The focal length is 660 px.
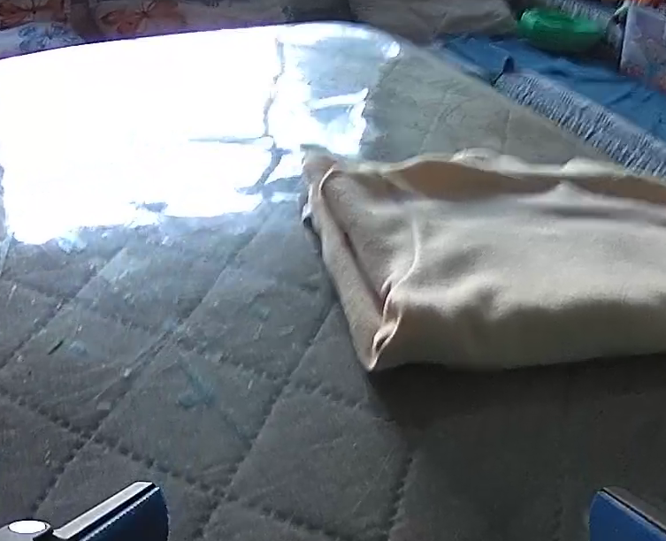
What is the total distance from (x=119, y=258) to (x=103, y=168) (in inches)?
3.96

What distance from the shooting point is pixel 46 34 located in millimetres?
1507

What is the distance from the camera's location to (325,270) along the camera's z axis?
0.303 m

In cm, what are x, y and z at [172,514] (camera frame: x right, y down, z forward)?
(-5.1, 7.4, 19.1)

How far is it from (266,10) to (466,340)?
6.038 feet

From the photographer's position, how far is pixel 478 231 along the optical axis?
1.005 ft

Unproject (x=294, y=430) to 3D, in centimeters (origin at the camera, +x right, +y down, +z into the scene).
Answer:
(-1.4, 5.5, 22.4)

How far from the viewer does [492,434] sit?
0.755ft

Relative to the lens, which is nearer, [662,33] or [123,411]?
[123,411]

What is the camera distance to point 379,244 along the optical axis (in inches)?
11.27

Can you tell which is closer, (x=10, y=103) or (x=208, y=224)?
(x=208, y=224)

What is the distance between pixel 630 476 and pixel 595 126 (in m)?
1.500

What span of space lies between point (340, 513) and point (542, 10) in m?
2.432

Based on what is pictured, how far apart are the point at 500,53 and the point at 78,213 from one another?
5.754 ft

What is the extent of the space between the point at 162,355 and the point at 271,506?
8.1 centimetres

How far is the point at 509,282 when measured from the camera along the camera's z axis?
264mm

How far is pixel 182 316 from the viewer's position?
0.267 m

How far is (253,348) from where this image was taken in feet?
0.842

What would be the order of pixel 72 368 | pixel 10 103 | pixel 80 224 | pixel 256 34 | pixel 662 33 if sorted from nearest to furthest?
pixel 72 368, pixel 80 224, pixel 10 103, pixel 256 34, pixel 662 33

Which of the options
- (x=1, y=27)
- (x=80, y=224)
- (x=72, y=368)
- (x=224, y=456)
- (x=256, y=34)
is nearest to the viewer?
(x=224, y=456)

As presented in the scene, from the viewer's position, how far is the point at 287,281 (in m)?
0.294

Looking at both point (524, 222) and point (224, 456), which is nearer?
point (224, 456)

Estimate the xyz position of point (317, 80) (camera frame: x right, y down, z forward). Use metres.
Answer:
(-0.014, -0.157, 0.527)
